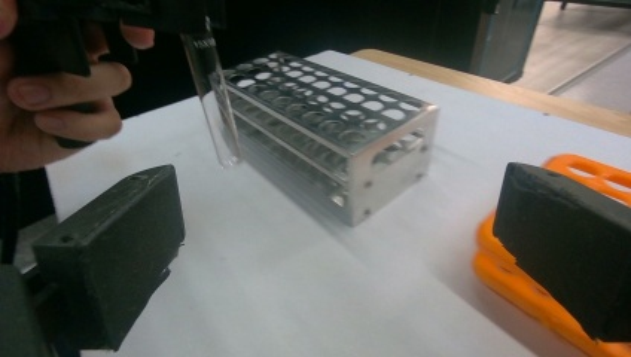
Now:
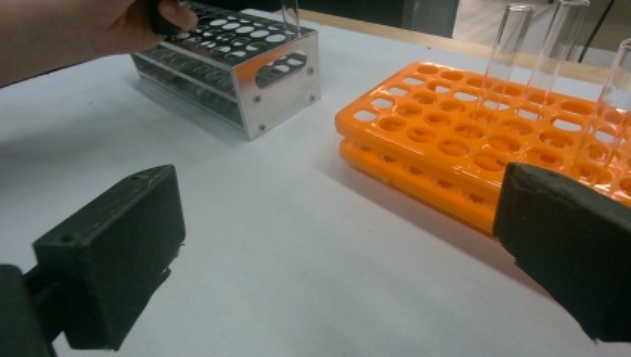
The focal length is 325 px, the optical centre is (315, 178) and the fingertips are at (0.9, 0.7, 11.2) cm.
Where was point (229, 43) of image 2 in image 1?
[340, 117]
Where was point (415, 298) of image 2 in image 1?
out of view
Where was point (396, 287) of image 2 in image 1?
out of view
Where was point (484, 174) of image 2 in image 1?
out of view
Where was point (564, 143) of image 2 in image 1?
out of view
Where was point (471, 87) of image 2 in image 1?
out of view
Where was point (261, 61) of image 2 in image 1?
[379, 146]
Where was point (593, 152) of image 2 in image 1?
out of view
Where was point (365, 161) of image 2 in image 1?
[510, 288]
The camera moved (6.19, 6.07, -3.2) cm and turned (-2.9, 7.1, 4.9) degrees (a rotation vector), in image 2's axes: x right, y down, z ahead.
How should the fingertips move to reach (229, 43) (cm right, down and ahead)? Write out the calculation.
In image 1: (340, 117)
Lens distortion: small
With the camera's turn undone = (340, 117) rotated by (2.9, -7.1, -4.9) degrees = (294, 100)
Disparity in x = 294 − 229 = 65 px
Pixels from centre = 294 − 315 = -21 px
Depth = (focal length × move right − pixels from centre × move ahead) ÷ disparity = (325 × 6.19 − (-21) × (-3.2)) ÷ 65 = (2011.75 − 67.2) ÷ 65 = 1944.55 ÷ 65 = 29.9 cm
Right of the camera = (x − centre x) × depth ÷ focal length = (229 − 315) × 29.9 ÷ 325 = -7.9 cm
Down from the camera = (y − centre y) × depth ÷ focal length = (43 − 178) × 29.9 ÷ 325 = -12.4 cm
From the fingertips = (right, down, depth) − fingertips = (-7.9, -12.4, 29.9) − (0.9, 0.7, 11.2) = (-8.8, -13.1, 18.7) cm
Would closing now pinch that exact spot? no
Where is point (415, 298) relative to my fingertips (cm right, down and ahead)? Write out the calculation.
In image 1: out of view, so can't triangulate
Estimated depth ≈ 18.1 cm
Right of the camera ≈ 5.7 cm
Down from the camera ≈ 6.8 cm
From the fingertips = (right, down, depth) − fingertips = (5.7, 6.8, 18.1) − (0.9, 0.7, 11.2) = (4.8, 6.1, 6.9) cm
Would closing now pinch that exact spot? no
